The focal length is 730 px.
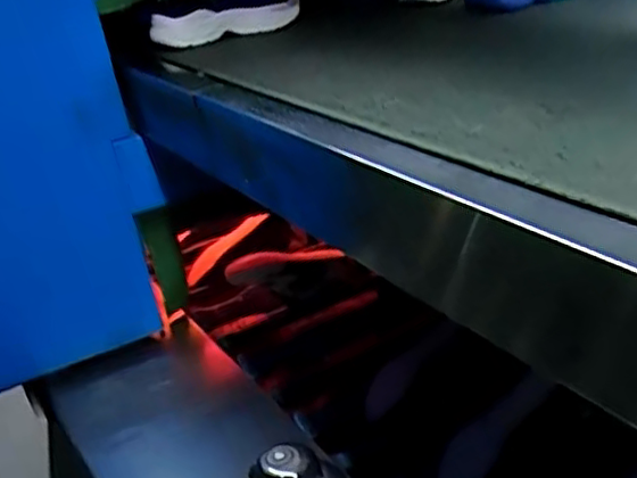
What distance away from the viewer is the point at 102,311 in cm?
109.0

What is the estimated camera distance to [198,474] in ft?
3.082

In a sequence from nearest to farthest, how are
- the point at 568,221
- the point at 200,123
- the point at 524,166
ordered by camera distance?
the point at 568,221
the point at 524,166
the point at 200,123

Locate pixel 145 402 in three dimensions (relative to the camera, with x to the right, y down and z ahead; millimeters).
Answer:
(-245, 233, 1054)

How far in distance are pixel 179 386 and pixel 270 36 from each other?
23.72 inches

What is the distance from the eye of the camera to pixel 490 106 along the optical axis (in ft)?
2.273

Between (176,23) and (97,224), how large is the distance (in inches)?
13.70

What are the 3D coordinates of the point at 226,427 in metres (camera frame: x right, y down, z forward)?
(-0.128, 0.265, 1.028)

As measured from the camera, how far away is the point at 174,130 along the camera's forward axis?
987 millimetres

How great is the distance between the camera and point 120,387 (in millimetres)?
1086

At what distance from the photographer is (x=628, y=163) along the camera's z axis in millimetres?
512

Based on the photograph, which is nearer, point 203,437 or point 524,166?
point 524,166

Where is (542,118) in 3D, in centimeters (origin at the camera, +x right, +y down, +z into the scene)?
(19.2, -10.3, 62.3)

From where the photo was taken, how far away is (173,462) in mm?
966

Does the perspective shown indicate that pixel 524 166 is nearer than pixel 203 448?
Yes

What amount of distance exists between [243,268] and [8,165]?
567mm

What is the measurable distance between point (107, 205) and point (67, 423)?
1.013 feet

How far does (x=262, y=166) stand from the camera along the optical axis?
80.1 centimetres

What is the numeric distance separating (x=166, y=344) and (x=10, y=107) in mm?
557

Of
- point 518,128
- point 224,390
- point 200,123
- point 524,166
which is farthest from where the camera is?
point 224,390

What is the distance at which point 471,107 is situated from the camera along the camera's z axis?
2.295 feet

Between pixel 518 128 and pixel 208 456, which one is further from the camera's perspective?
pixel 208 456

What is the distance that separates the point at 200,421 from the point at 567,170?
70.3 cm
